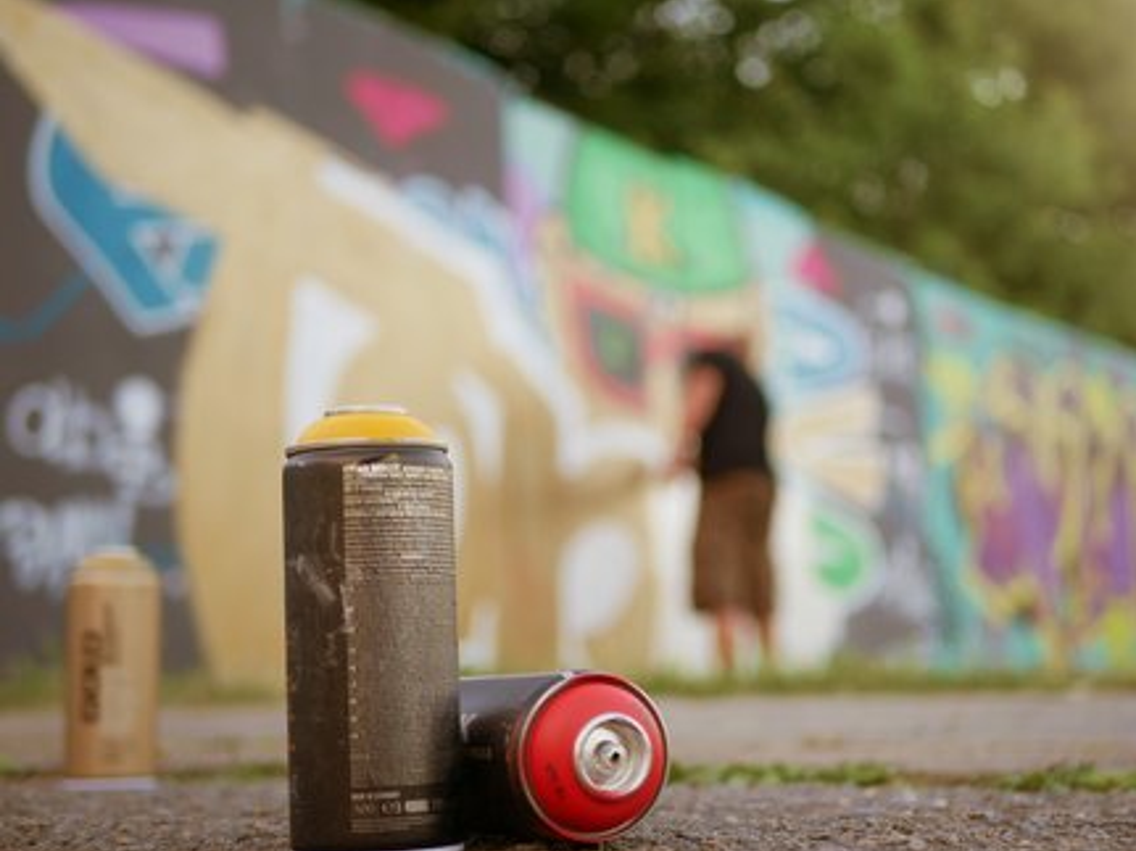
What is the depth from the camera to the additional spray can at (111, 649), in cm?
133.5
